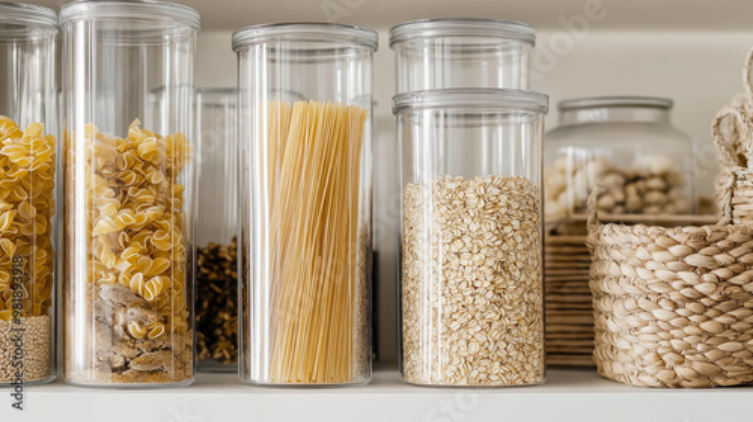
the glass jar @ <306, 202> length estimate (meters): 0.3
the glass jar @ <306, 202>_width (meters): 0.1
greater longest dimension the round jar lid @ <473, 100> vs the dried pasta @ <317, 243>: dried pasta
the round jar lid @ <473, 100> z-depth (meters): 1.2
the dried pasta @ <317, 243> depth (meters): 1.2
